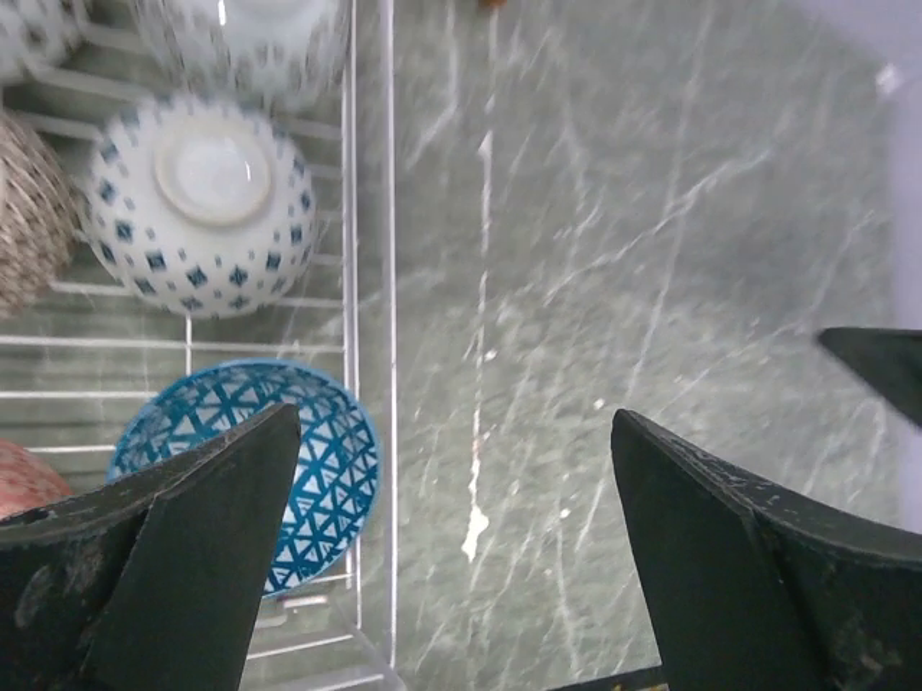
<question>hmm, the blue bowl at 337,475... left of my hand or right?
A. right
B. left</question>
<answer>B</answer>
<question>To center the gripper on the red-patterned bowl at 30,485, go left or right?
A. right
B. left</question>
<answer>B</answer>
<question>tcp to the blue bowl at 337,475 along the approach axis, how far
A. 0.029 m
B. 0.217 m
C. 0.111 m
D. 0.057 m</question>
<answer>D</answer>
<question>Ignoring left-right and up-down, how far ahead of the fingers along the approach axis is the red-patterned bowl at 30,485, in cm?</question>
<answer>2.6 cm</answer>
